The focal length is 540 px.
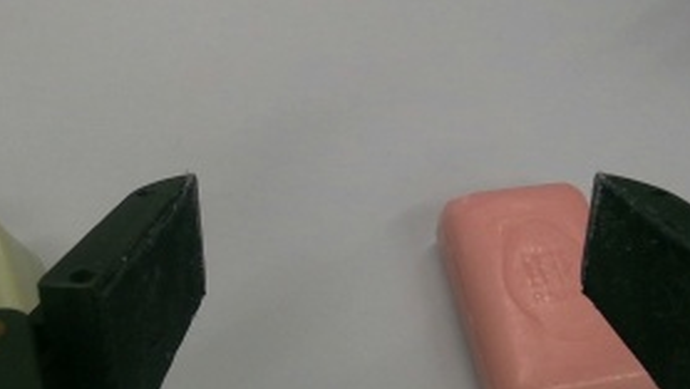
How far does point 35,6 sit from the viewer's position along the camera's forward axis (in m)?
0.293

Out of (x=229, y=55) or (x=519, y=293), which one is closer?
(x=519, y=293)

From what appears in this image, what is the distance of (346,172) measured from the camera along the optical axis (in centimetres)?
22.8

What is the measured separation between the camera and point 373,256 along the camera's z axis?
205 mm

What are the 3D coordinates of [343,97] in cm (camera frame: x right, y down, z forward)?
(-0.1, -4.6, 25.4)

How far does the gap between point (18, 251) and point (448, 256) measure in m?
0.149

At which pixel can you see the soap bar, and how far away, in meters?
(544, 301), 0.167 meters

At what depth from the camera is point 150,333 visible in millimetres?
77

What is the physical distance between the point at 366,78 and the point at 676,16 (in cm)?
18.0

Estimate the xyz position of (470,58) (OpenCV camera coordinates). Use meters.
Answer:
(0.064, -0.069, 0.271)

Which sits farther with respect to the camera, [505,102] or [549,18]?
[549,18]

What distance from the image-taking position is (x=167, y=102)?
25.1 cm

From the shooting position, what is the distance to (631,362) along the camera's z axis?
0.157 meters

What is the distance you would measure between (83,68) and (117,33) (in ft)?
0.098

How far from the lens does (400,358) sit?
183 mm

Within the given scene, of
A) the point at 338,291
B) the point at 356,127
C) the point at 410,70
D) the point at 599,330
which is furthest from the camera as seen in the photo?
the point at 410,70

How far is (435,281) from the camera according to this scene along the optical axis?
0.654ft

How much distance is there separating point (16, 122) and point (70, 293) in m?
0.219
